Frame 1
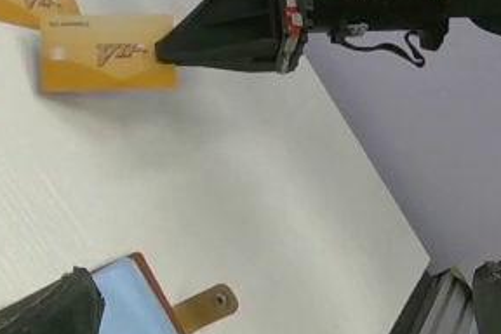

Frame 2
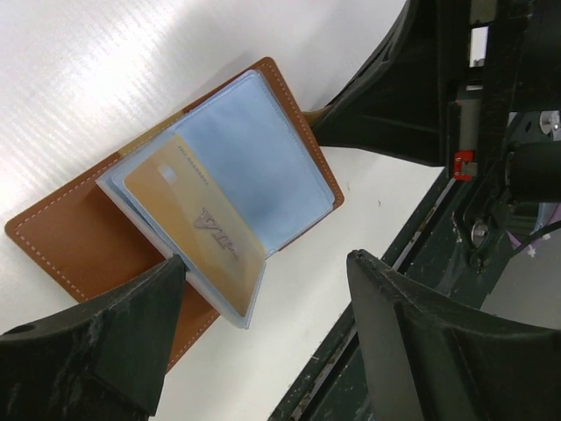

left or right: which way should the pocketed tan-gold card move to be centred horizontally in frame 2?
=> Right
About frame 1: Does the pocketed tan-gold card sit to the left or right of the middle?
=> Left
